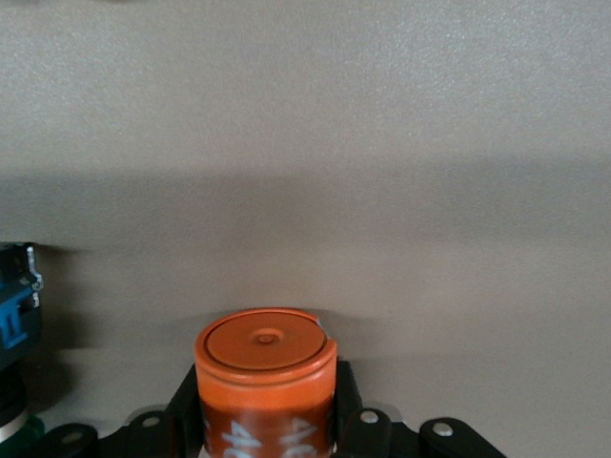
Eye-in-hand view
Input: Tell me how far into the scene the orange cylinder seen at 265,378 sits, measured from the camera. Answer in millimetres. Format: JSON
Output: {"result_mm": 115}
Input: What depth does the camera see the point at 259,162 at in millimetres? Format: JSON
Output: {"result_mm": 138}
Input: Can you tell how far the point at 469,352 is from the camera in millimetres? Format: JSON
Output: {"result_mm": 157}
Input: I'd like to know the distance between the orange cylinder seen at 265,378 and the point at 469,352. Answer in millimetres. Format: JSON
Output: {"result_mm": 86}
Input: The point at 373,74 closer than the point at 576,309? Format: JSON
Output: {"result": true}
